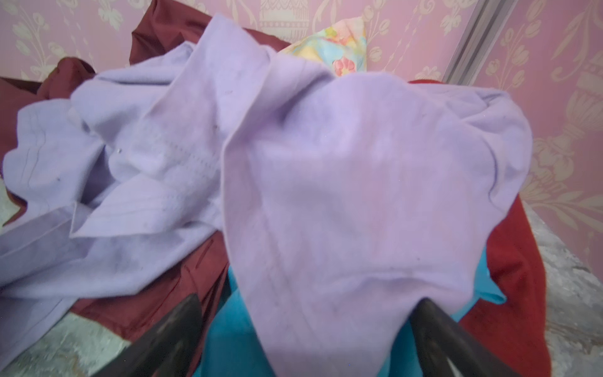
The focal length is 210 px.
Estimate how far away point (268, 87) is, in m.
0.08
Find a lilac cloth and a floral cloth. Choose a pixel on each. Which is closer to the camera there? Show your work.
Lilac cloth: at (373, 170), depth ≈ 9.6 cm
Floral cloth: at (336, 47), depth ≈ 30.7 cm
Depths: 9.6 < 30.7
Closer: lilac cloth
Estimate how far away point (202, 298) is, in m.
0.12
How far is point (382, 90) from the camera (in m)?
0.10
